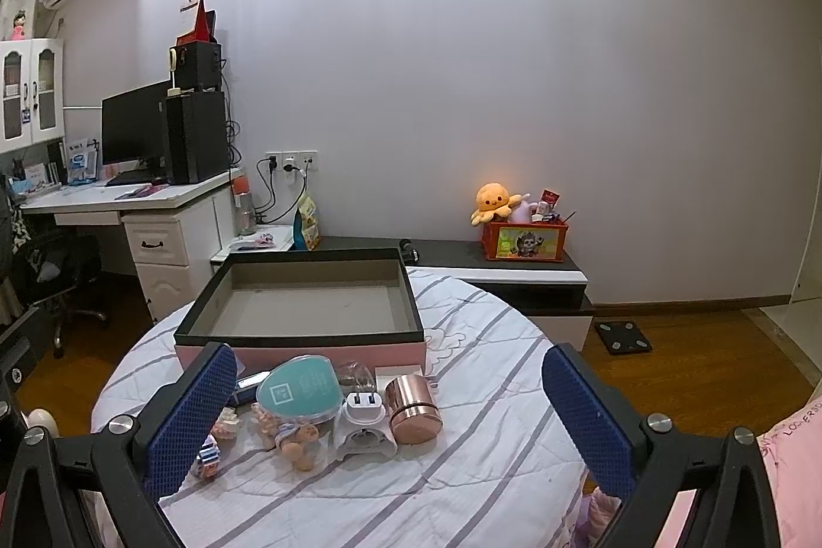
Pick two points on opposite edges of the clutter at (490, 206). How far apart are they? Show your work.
Real size ~ 14.4 cm
Edge pixels: (475, 198), (507, 216)
Size in pixels = sqrt((507 - 475)**2 + (216 - 198)**2) = 37 px
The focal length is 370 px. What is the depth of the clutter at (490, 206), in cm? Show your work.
Distance from the camera = focal length * real size / size in pixels = 370 * 14.4 / 37 = 144.0 cm
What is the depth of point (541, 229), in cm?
133.1
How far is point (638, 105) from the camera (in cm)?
129.4
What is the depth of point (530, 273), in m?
1.29
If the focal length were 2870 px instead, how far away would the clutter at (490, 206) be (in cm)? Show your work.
Distance from the camera = focal length * real size / size in pixels = 2870 * 14.4 / 37 = 1117.0 cm
